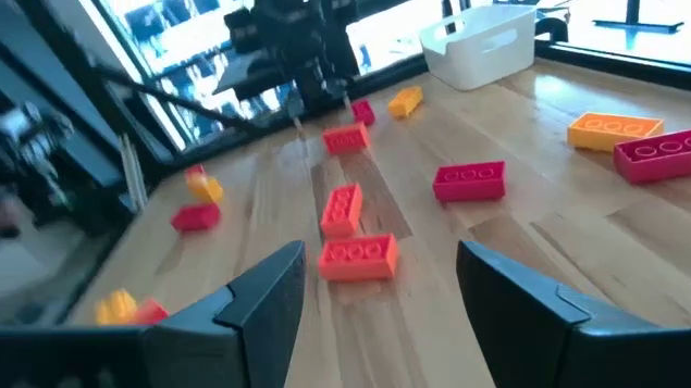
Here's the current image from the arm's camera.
Please tell me the depth of the spot at <486, 201> as seen from the camera. (in m)
0.330
Depth-wise, the spot at <332, 223> or the spot at <621, 40>: which comes first?
spot at <332, 223>
Straight-line distance, the spot at <501, 114> to the spot at <221, 121>, in m?
0.512
What's the distance to the spot at <221, 121> from the camera position, in m?
0.701
